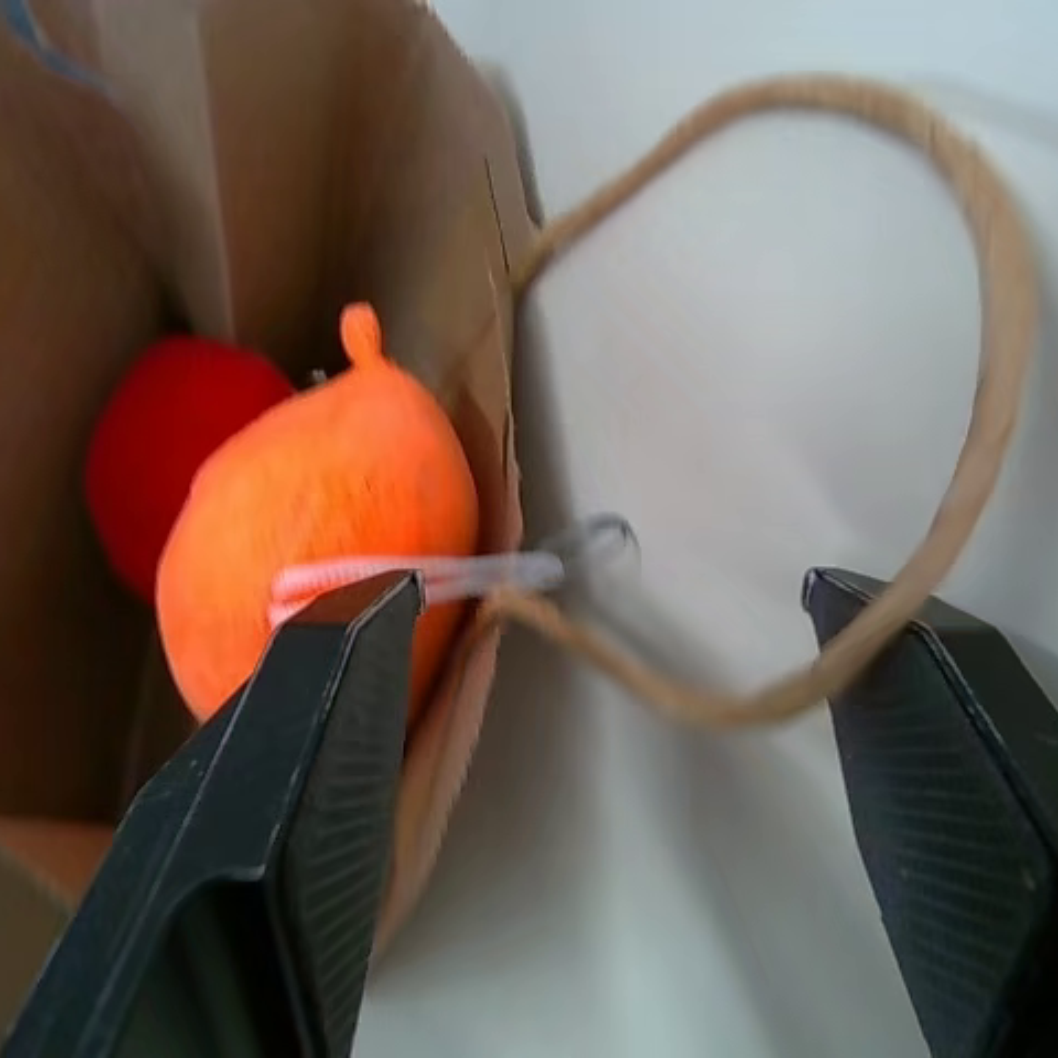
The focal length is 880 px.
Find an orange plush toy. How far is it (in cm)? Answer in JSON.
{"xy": [353, 468], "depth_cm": 13.4}
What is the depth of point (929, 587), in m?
0.080
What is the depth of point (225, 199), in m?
0.170
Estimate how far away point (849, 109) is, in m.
0.103
